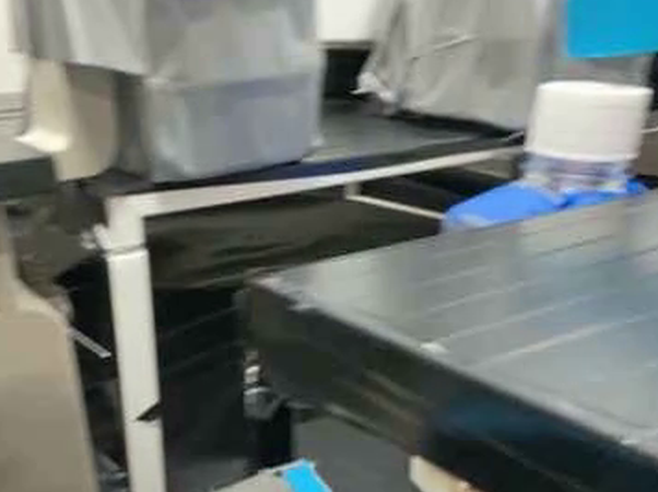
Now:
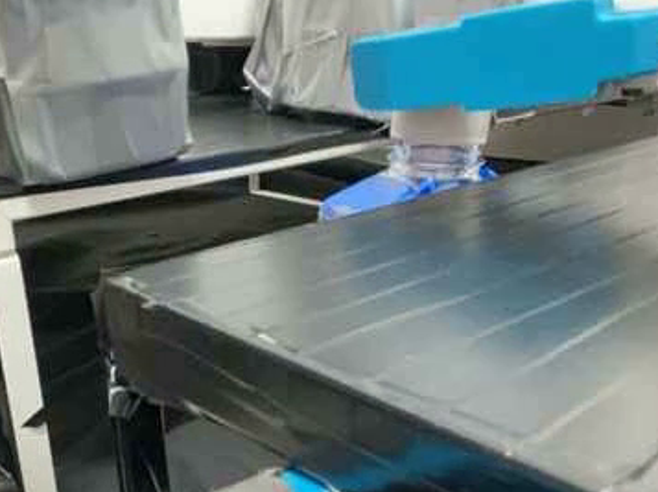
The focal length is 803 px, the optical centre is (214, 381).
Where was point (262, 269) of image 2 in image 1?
[410, 276]
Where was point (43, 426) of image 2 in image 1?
[157, 421]
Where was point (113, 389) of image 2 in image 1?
[252, 390]
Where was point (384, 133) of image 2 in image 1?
[517, 141]
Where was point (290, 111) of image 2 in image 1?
[411, 116]
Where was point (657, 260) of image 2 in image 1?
out of view
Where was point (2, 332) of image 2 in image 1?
[122, 326]
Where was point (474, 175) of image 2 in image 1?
[619, 189]
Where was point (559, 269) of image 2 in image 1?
out of view
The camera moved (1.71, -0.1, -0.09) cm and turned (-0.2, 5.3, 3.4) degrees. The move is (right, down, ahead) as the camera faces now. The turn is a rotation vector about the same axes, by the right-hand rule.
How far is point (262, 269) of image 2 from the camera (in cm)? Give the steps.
In image 1: (410, 276)
Lens distortion: small
Corrected for the turn = (410, 276) rotated by (0.2, -5.3, -3.4) degrees = (326, 266)
Parallax in x = 326 - 262 = 64 px
Pixels from centre = 326 - 214 = 112 px
Depth = (focal length * move right - pixels from centre * move ahead) / parallax = (803 * 1.71 - 112 * (-0.09)) / 64 = (1373.13 - (-10.08)) / 64 = 1383.21 / 64 = 21.6 cm
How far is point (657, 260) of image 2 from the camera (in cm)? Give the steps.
In image 1: out of view, so can't triangulate
Depth: about 20.8 cm
